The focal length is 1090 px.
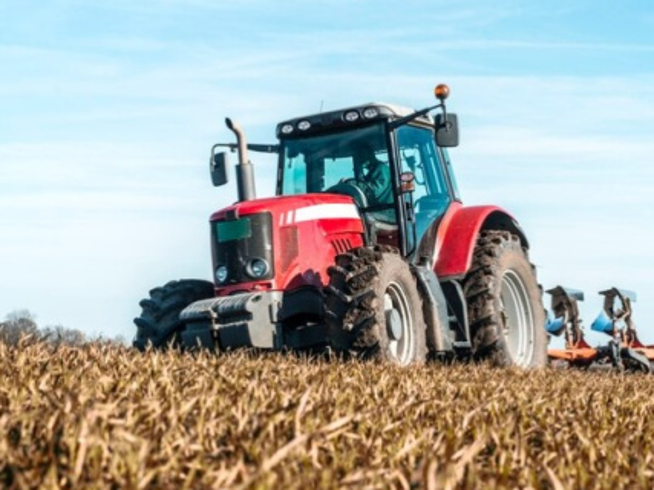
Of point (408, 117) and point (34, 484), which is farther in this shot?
point (408, 117)

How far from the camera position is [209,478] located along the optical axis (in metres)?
2.78

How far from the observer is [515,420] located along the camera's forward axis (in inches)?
175

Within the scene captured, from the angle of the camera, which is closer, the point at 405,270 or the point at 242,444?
the point at 242,444

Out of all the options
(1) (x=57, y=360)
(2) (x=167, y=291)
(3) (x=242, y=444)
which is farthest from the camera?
(2) (x=167, y=291)

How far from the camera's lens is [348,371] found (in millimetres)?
6610

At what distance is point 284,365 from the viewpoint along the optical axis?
6.64 metres

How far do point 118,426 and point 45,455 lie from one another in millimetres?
429

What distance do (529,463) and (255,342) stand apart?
5.01 meters

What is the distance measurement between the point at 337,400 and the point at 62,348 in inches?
97.4

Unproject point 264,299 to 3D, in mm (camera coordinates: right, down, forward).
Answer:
(-491, 428, 8597)

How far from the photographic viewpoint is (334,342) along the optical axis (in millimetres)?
8162

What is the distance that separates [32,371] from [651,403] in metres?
3.40

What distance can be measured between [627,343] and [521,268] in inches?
229

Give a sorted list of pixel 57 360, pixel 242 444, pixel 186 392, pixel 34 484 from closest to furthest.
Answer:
pixel 34 484 → pixel 242 444 → pixel 186 392 → pixel 57 360

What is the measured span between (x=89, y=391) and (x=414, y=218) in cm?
595

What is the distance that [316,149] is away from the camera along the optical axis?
32.9 ft

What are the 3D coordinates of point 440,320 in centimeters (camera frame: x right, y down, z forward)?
(97, 65, 927)

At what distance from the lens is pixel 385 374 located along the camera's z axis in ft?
20.9

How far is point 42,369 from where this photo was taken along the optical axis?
507 cm

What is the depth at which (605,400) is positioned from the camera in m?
6.15

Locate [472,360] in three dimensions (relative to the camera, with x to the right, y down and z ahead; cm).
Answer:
(133, 106, 994)

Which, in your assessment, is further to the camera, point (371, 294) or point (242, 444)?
point (371, 294)
